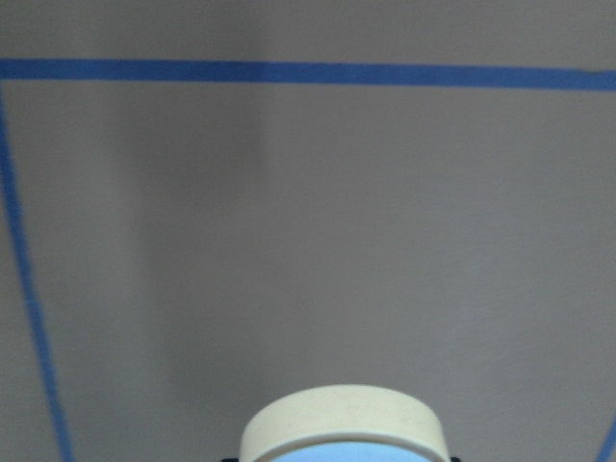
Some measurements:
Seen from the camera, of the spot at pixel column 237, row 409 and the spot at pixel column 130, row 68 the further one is the spot at pixel column 237, row 409.
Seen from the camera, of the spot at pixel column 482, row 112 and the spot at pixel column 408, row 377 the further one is the spot at pixel column 408, row 377.
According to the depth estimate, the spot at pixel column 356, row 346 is 290 mm from the camera.
